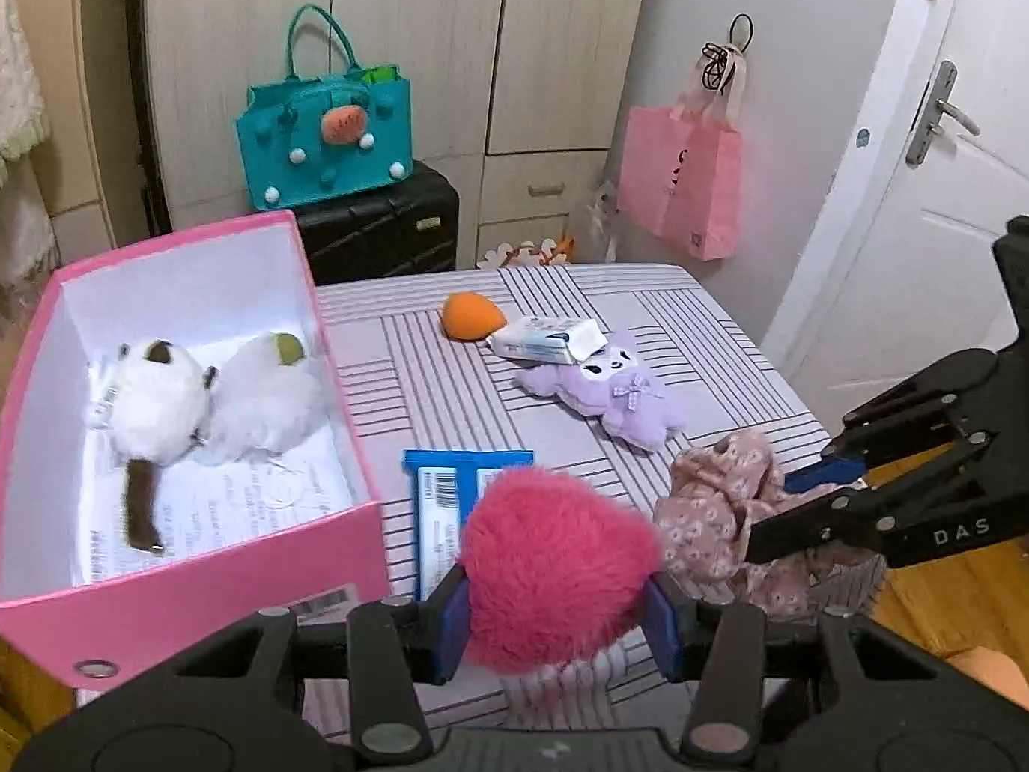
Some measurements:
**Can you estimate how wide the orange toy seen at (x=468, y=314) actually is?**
5.3cm

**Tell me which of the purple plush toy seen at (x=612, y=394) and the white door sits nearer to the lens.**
the purple plush toy

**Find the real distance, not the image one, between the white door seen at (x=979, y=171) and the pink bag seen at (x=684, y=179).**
66.2cm

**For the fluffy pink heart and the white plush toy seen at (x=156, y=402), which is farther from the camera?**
the white plush toy

